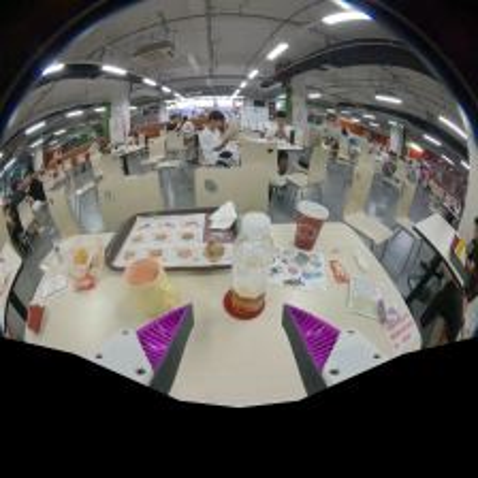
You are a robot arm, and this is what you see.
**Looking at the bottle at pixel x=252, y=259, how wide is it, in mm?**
59

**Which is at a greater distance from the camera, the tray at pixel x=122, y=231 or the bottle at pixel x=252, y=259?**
tray

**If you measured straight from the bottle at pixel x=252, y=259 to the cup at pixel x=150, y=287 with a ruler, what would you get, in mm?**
194

